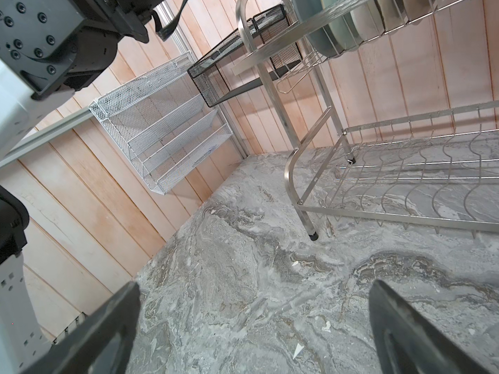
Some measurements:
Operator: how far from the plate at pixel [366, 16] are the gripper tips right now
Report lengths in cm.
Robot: approximately 26.8cm
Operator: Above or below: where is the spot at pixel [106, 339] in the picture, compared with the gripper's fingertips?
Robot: below
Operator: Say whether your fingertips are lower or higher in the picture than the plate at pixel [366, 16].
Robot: lower
